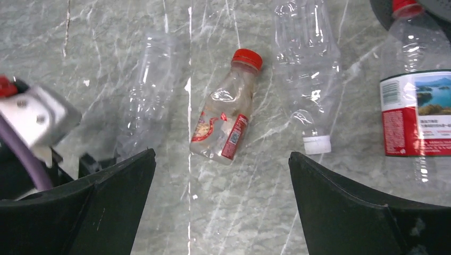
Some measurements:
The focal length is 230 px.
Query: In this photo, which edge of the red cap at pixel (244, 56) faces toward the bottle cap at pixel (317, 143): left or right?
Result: right
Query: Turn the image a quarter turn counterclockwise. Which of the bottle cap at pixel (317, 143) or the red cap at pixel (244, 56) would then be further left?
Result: the red cap
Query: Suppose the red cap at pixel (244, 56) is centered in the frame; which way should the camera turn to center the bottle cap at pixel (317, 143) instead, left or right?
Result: right
